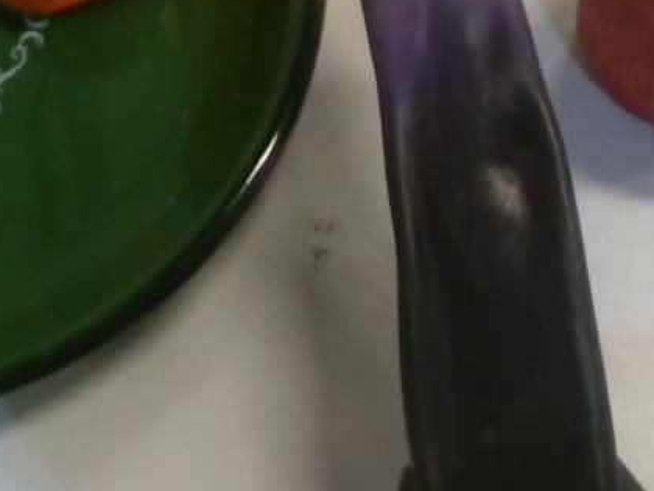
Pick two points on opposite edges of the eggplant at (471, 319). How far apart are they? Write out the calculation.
True size: about 3.3 cm
Endpoints: (401, 327), (592, 306)
Apparent size = sqrt((592 - 401)^2 + (327 - 306)^2) = 192 px
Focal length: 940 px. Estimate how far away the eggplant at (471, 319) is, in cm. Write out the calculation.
Depth = focal length * true size / apparent size = 940 * 3.3 / 192 = 16.2 cm
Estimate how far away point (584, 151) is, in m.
0.249
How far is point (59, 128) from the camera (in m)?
0.254
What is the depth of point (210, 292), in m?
0.243
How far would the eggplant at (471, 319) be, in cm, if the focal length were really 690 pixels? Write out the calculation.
Depth = focal length * true size / apparent size = 690 * 3.3 / 192 = 11.9 cm
